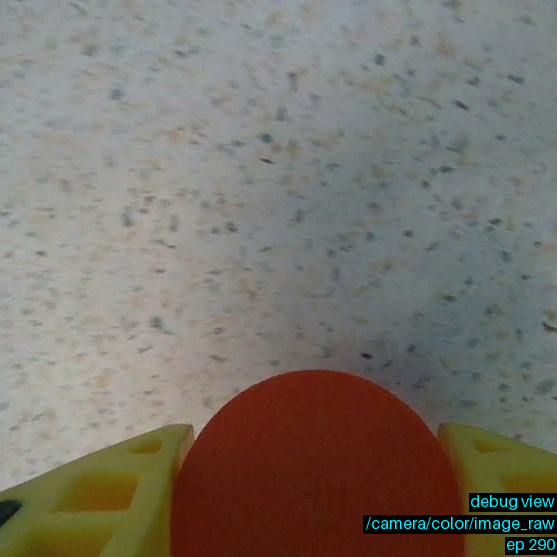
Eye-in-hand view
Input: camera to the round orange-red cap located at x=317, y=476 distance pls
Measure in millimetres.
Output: approximately 74 mm
